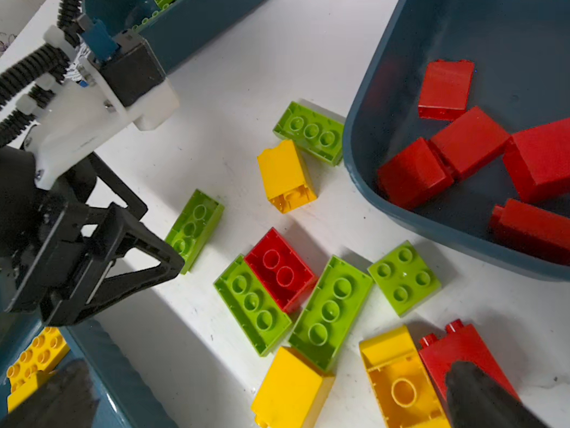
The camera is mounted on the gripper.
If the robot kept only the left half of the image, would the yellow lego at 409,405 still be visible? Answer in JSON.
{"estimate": "no"}

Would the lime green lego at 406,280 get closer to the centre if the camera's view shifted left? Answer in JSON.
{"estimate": "no"}

